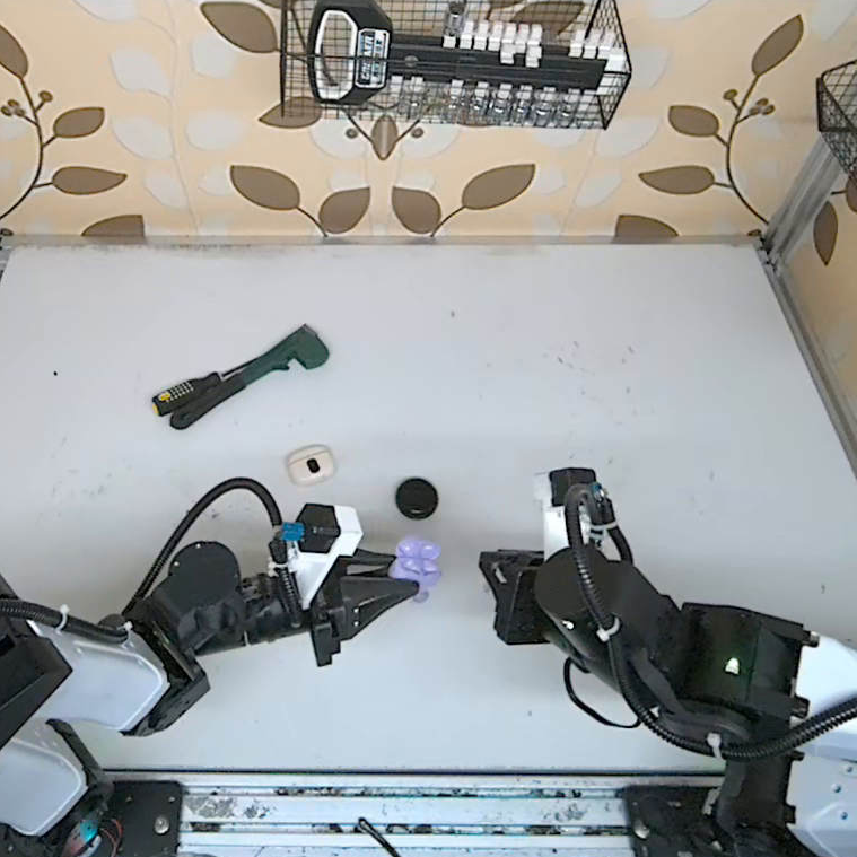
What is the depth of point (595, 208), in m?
1.214
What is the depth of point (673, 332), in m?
1.124
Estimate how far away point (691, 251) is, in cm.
121.0
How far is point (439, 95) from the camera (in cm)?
87.9
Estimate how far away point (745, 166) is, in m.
1.155
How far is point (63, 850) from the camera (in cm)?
65.7
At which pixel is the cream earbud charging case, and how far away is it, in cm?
(313, 463), 96.5 cm
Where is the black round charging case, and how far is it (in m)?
(414, 499), 0.950 m
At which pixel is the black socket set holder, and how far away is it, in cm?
(356, 58), 85.6 cm
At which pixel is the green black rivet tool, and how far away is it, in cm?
(304, 347), 109.0 cm
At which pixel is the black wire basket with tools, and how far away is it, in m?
(458, 28), 0.823 m
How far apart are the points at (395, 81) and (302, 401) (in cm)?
41.4
